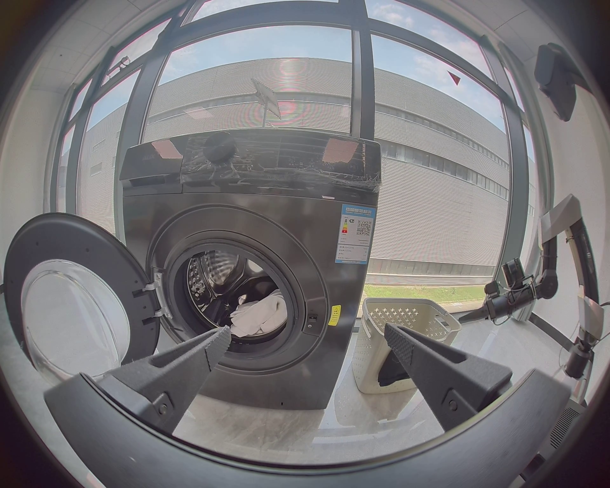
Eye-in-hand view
The depth at the white cloth near (258, 314) is 19 inches.
The depth at the point at (229, 180) is 11 inches.
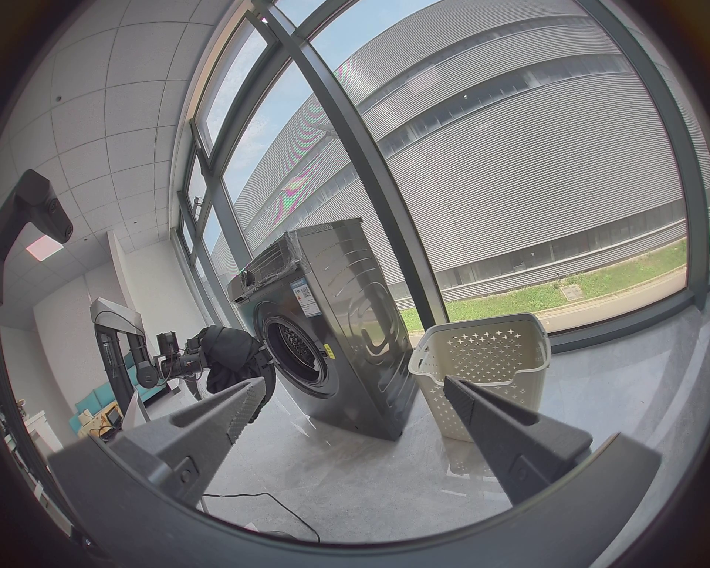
The depth at the machine near (349, 318) is 23 inches.
The depth at the point at (331, 269) is 23 inches.
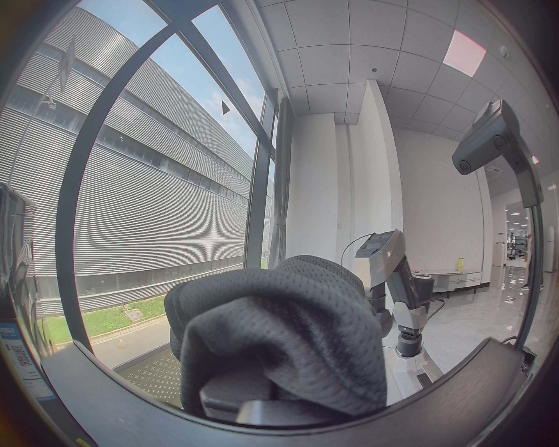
The depth at the point at (298, 104) is 83 inches.
The depth at the point at (341, 143) is 89 inches.
